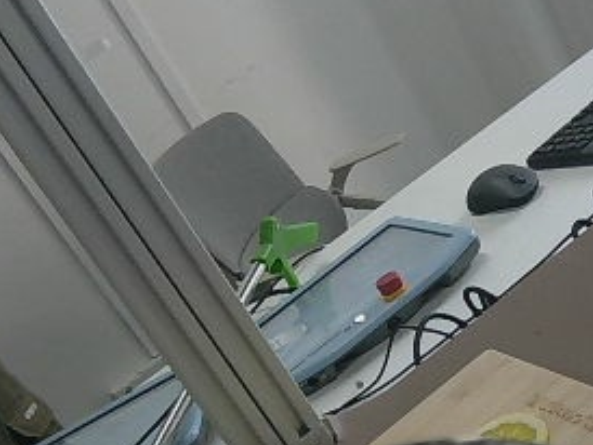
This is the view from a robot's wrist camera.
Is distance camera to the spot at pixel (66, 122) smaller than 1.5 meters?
yes

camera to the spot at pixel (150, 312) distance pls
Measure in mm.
approximately 650 millimeters

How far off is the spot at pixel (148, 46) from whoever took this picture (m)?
approximately 2.587 meters

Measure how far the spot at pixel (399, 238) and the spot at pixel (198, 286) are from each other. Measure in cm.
approximately 61.3 centimeters

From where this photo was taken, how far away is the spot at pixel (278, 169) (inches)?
approximately 90.4 inches

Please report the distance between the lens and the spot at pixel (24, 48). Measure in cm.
approximately 61.4 centimeters

